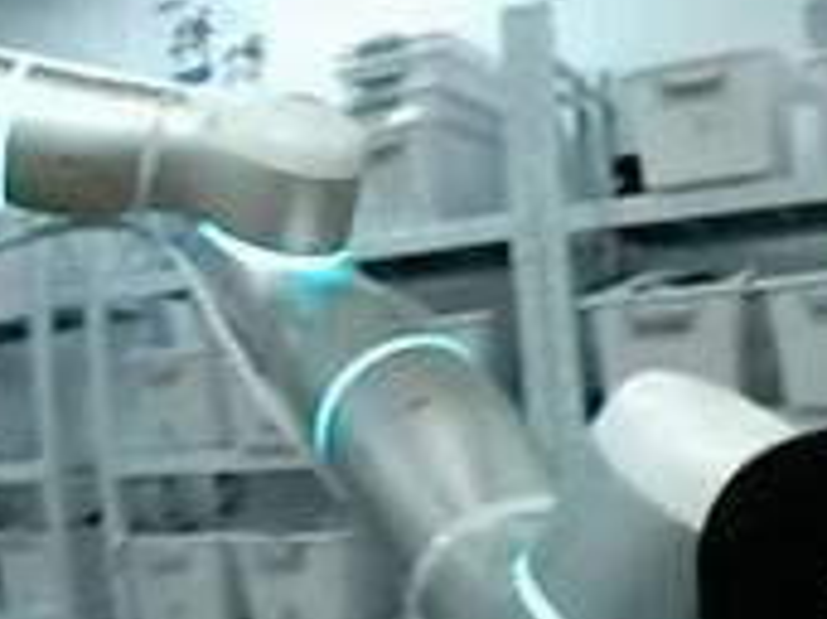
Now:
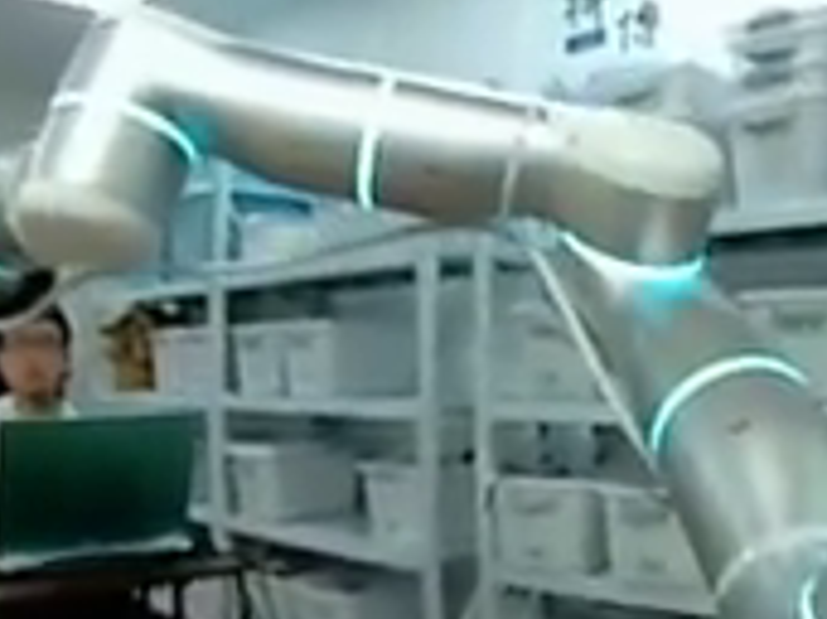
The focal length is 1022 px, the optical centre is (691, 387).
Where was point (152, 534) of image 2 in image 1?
out of view
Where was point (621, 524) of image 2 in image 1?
[256, 575]
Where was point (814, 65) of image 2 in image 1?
[426, 89]
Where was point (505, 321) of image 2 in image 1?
[120, 371]
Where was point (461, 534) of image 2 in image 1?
[98, 600]
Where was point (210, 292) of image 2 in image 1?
out of view
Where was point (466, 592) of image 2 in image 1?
out of view
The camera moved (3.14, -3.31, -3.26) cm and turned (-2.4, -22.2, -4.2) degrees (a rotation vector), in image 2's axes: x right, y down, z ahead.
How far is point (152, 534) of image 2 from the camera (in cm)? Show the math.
Match in image 1: out of view, so can't triangulate
Estimated depth ≈ 162.5 cm
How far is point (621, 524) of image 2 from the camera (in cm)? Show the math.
Match in image 1: (256, 575)
Lens distortion: too large to triangulate
Estimated depth ≈ 211.5 cm
